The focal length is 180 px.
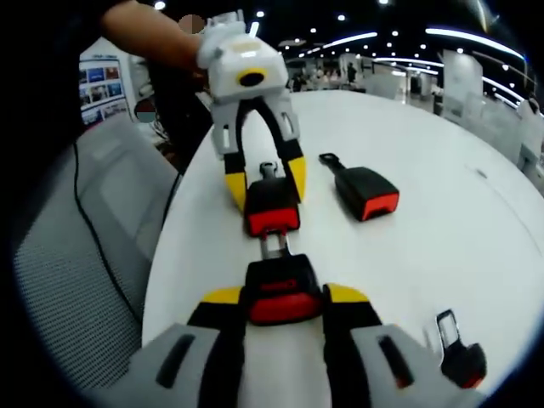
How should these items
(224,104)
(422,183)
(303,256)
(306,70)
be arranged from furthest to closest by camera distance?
(306,70)
(422,183)
(224,104)
(303,256)

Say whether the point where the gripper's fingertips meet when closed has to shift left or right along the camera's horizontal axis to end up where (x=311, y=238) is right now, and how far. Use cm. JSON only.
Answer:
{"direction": "right", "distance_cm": 2.8}

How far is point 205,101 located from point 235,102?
0.95 metres

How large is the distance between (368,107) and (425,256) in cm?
75.1

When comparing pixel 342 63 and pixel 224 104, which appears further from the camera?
pixel 342 63

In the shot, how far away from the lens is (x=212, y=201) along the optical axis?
0.774 feet

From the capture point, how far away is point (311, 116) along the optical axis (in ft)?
1.73

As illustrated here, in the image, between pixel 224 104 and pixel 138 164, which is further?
pixel 138 164

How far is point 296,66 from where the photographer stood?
4490mm

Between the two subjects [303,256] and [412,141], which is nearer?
[303,256]

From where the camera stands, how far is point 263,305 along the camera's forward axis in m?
0.10

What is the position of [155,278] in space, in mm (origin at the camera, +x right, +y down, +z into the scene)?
(-129, 74, 148)

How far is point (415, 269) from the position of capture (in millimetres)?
116

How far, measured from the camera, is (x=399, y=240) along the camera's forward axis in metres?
0.14

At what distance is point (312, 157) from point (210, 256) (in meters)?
0.22

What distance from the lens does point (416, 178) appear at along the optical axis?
0.690ft

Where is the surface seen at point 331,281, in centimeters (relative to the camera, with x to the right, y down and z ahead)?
(4.3, 5.8, 12.9)

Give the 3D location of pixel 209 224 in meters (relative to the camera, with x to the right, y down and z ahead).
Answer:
(-0.080, 0.020, 0.201)

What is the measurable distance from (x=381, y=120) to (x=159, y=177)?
620 millimetres

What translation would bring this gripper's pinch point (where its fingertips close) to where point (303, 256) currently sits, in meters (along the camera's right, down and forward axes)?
(0.015, -0.026, 0.005)

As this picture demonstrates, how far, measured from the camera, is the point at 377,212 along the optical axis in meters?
0.16

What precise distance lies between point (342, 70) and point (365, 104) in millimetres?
5127

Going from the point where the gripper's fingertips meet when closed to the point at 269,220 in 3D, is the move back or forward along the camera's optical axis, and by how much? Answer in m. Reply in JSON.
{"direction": "forward", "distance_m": 0.038}

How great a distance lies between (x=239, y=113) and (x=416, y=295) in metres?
0.25

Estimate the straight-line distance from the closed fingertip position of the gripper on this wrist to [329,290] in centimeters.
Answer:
4.1

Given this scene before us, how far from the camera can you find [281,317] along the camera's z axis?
0.323 ft

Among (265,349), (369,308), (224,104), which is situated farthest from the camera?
(224,104)
